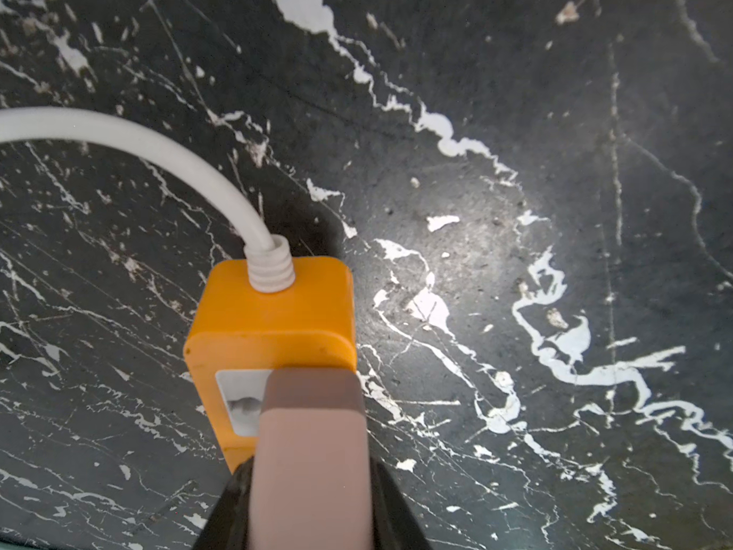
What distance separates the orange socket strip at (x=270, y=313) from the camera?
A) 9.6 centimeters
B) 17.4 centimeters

A) 9.6 centimeters

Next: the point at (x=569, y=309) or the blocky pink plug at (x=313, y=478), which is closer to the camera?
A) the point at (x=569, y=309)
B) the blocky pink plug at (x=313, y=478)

B) the blocky pink plug at (x=313, y=478)

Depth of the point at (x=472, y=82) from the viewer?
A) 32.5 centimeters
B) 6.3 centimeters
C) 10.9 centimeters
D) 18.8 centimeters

C) 10.9 centimeters

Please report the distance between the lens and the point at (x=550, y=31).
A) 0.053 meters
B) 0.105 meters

B) 0.105 meters

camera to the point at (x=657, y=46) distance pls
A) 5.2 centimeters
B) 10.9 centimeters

B) 10.9 centimeters

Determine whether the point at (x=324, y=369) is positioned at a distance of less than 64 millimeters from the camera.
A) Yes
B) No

B) No

